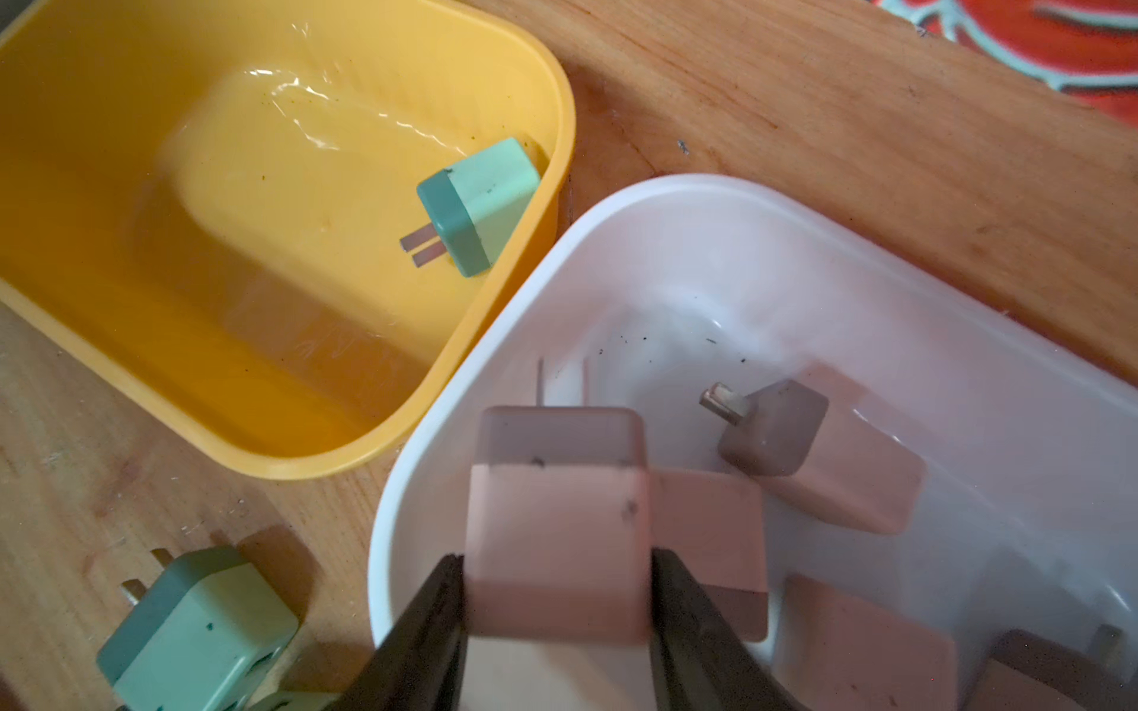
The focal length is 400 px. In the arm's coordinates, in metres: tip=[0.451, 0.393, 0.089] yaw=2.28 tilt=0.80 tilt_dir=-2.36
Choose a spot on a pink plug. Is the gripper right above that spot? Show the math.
Pink plug: at (557, 524)
Going straight down, the gripper lands at: (558, 573)
Error right in the image ≈ 0.002 m
Error up in the image ≈ 0.011 m
Image right, in the arm's axes = (cos(yaw), sin(yaw)) = (cos(2.28), sin(2.28)) = (-0.651, 0.759)
Image up, in the arm's axes = (-sin(yaw), cos(yaw)) = (-0.759, -0.651)
Move = error right × image right + error up × image up = 0.002 × (-0.651, 0.759) + 0.011 × (-0.759, -0.651) = (-0.010, -0.006) m
Target = tip + move = (0.451, 0.393) + (-0.010, -0.006) = (0.441, 0.387) m
Distance to move = √((-0.010)² + (-0.006)²) = 0.012 m
Lined up (within 0.02 m)? 0.012 < 0.02, so yes
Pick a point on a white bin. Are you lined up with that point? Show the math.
White bin: at (616, 276)
Going straight down, the gripper lands at: (558, 573)
Error right in the image ≈ 0.019 m
Error up in the image ≈ 0.092 m
Image right, in the arm's axes = (cos(yaw), sin(yaw)) = (cos(2.28), sin(2.28)) = (-0.651, 0.759)
Image up, in the arm's axes = (-sin(yaw), cos(yaw)) = (-0.759, -0.651)
Move = error right × image right + error up × image up = 0.019 × (-0.651, 0.759) + 0.092 × (-0.759, -0.651) = (-0.082, -0.045) m
Target = tip + move = (0.451, 0.393) + (-0.082, -0.045) = (0.369, 0.348) m
Distance to move = √((-0.082)² + (-0.045)²) = 0.094 m
Lined up (within 0.02 m)? 0.094 ≥ 0.02, so no
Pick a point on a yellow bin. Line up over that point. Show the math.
Yellow bin: at (246, 246)
Going straight down, the gripper lands at: (558, 573)
Error right in the image ≈ -0.169 m
Error up in the image ≈ 0.129 m
Image right, in the arm's axes = (cos(yaw), sin(yaw)) = (cos(2.28), sin(2.28)) = (-0.651, 0.759)
Image up, in the arm's axes = (-sin(yaw), cos(yaw)) = (-0.759, -0.651)
Move = error right × image right + error up × image up = -0.169 × (-0.651, 0.759) + 0.129 × (-0.759, -0.651) = (0.012, -0.212) m
Target = tip + move = (0.451, 0.393) + (0.012, -0.212) = (0.463, 0.181) m
Distance to move = √(0.012² + (-0.212)²) = 0.212 m
Lined up before moving (within 0.02 m)? 0.212 ≥ 0.02, so no
